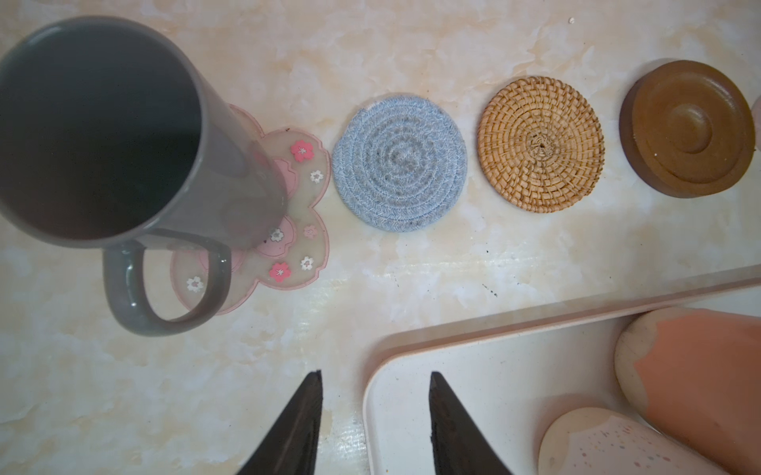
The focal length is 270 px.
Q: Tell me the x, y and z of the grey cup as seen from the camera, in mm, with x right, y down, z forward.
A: [-139, -33, 151]
